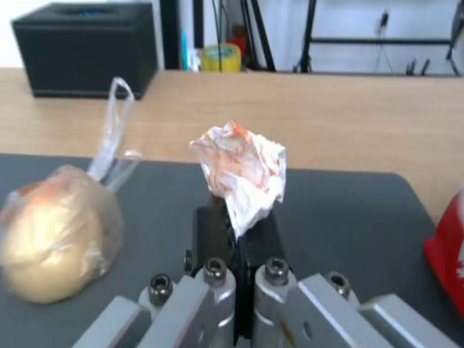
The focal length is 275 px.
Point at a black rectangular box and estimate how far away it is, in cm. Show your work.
Location: (86, 49)
Opposite edges: (19, 52), (155, 50)
Size in pixels = sqrt((155 - 19)^2 + (52 - 50)^2) = 136 px
Actual size: about 22.1 cm
Distance = focal length * actual size / size in pixels = 275 * 22.1 / 136 = 44.7 cm
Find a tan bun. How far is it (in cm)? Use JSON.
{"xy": [52, 239], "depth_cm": 19.5}
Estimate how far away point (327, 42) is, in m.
2.504
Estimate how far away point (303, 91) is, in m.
0.450
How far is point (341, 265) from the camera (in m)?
0.231
